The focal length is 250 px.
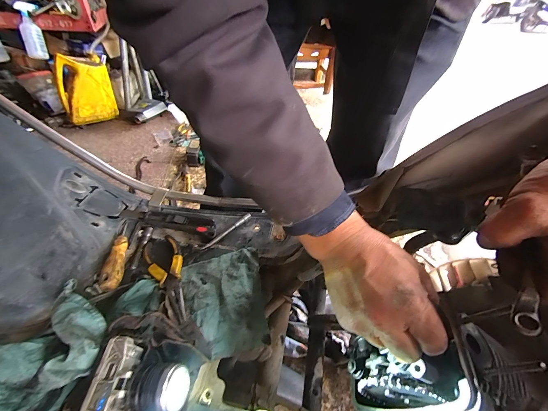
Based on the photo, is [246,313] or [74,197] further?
[74,197]

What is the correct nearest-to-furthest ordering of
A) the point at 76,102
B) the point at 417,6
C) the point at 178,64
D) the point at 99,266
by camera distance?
the point at 178,64 < the point at 417,6 < the point at 99,266 < the point at 76,102

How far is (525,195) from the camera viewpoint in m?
0.176

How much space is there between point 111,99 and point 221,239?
4.568 feet

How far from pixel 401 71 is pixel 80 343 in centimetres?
51.0

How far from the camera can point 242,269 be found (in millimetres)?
392

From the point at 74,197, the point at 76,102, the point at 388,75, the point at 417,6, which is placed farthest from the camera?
the point at 76,102

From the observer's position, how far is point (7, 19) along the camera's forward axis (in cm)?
133.7

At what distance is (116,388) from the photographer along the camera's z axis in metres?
0.240

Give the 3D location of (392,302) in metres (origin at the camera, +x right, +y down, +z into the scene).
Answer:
(0.086, 0.070, 0.184)

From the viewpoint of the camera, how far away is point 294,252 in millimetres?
382

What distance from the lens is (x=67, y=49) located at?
1.488 meters

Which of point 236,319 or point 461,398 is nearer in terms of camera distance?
point 461,398

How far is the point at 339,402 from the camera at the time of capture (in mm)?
539

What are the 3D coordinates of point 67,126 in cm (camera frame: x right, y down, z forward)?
(-108.8, -41.6, 134.0)

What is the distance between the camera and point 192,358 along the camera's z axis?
0.284 meters

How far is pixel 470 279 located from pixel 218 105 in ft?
1.361

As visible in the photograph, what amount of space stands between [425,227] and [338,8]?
0.301 metres

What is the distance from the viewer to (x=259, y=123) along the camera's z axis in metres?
0.204

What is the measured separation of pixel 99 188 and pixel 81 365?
328 mm

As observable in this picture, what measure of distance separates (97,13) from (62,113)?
1.797 ft

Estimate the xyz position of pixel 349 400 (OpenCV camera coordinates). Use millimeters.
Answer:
(160, 416, 542)
